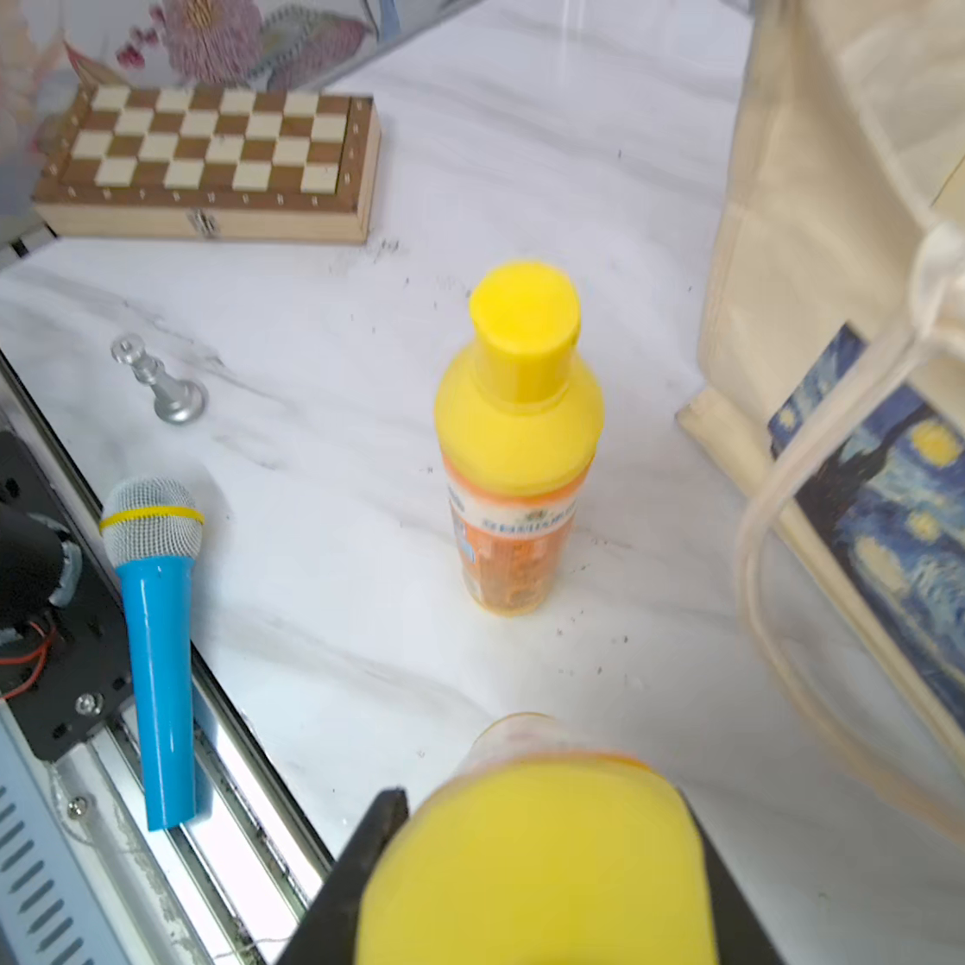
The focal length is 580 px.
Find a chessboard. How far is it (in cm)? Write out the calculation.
Location: (210, 160)
Edge pixels: (47, 159), (374, 166)
Apparent size = √((374 − 47)² + (166 − 159)²) = 327 px
Physical size ≈ 24.6 cm
Depth = focal length × physical size / apparent size = 580 × 24.6 / 327 = 43.6 cm
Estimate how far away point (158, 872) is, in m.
0.301
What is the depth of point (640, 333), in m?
0.434
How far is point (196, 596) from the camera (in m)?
0.353
